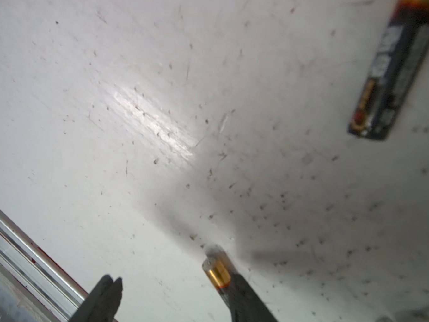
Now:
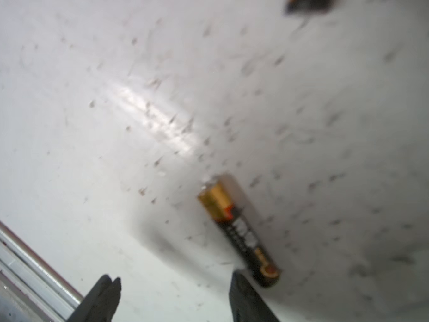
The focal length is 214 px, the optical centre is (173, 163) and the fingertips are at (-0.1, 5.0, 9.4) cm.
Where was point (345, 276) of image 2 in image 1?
out of view
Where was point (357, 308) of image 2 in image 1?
out of view
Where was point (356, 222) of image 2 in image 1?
[384, 283]
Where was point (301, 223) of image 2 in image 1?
[337, 279]
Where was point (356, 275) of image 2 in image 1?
out of view
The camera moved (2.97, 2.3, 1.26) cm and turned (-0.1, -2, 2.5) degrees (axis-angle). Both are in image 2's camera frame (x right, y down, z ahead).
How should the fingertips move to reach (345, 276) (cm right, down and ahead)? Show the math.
Match in image 1: out of view, so can't triangulate
Depth by eye: about 7.7 cm
Right of the camera: about 6.3 cm
Down from the camera: about 3.9 cm
From the fingertips = (right, down, depth) - fingertips = (6.3, 3.9, 7.7) - (-0.1, 5.0, 9.4) = (6.4, -1.1, -1.7) cm
Between the fingers? no
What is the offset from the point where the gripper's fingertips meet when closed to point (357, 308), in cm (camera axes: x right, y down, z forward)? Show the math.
Match in image 1: out of view, so can't triangulate
Depth by eye: about 8.0 cm
Right of the camera: about 6.9 cm
Down from the camera: about 5.1 cm
From the fingertips = (right, down, depth) - fingertips = (6.9, 5.1, 8.0) - (-0.1, 5.0, 9.4) = (7.0, 0.1, -1.4) cm
Between the fingers? no
